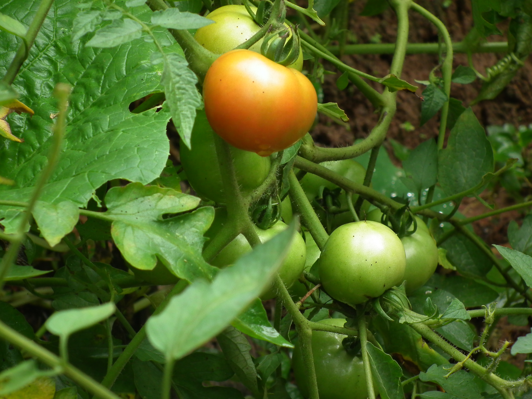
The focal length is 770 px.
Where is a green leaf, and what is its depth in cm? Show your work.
Location: (216, 299)
Opposite edges: (155, 347), (294, 229)
Apparent size = √((294 - 155)² + (347 - 229)²) = 182 px
Physical size ≈ 7.9 cm
Depth = focal length × physical size / apparent size = 770 × 7.9 / 182 = 33.4 cm
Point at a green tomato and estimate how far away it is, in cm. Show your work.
Location: (232, 31)
Opposite edges: (199, 28), (301, 51)
Apparent size = √((301 - 199)² + (51 - 28)²) = 105 px
Physical size ≈ 7.2 cm
Depth = focal length × physical size / apparent size = 770 × 7.2 / 105 = 52.8 cm
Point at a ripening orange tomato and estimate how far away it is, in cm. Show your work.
Location: (257, 101)
Opposite edges: (205, 77), (309, 126)
Apparent size = √((309 - 205)² + (126 - 77)²) = 115 px
Physical size ≈ 6.9 cm
Depth = focal length × physical size / apparent size = 770 × 6.9 / 115 = 46.2 cm
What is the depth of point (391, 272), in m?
0.56
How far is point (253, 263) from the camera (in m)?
0.33
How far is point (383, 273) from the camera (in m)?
0.56
